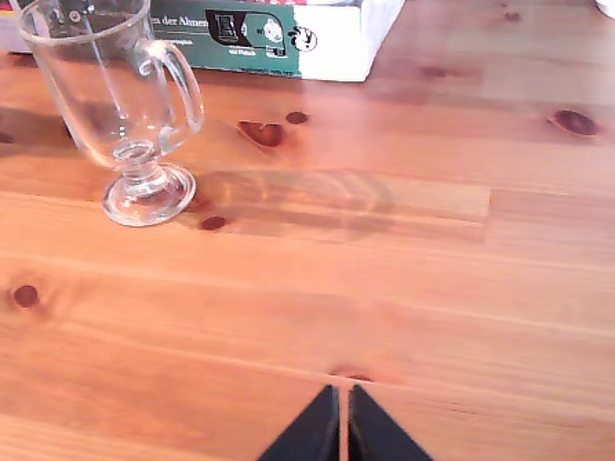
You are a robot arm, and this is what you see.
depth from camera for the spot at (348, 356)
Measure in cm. 27.9 centimetres.
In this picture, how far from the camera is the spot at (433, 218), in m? 0.331 metres.
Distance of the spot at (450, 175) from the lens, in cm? 35.3 centimetres.
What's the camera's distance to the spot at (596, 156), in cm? 34.7 centimetres.
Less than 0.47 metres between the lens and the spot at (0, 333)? Yes.
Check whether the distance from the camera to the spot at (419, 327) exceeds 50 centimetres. No.
